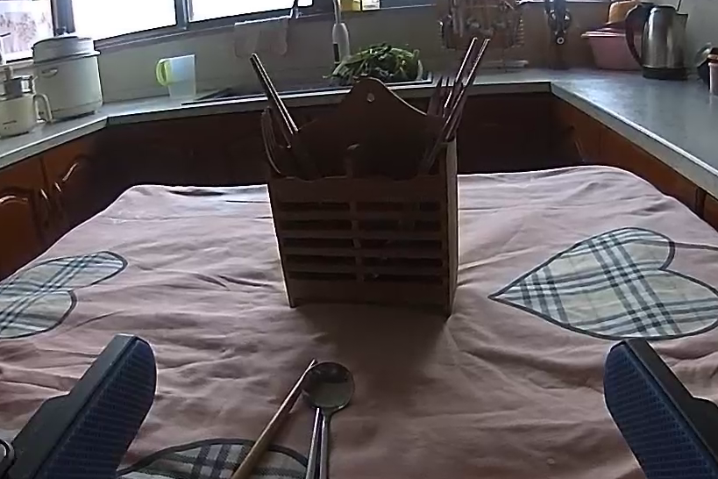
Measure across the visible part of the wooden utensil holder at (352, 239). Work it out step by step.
Real size ≈ 15.2 cm
Opposite edges: (280, 257), (457, 226)
Size in the image = √((457 − 280)² + (257 − 226)²) = 180 px
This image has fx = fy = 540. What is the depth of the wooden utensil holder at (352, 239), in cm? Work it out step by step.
Depth = focal length × real size ÷ size in the image = 540 × 15.2 ÷ 180 = 45.6 cm
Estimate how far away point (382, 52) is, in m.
1.801
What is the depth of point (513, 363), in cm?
35.0
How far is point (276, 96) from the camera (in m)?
0.471
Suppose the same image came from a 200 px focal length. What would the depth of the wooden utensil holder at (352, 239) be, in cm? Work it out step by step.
Depth = focal length × real size ÷ size in the image = 200 × 15.2 ÷ 180 = 16.9 cm
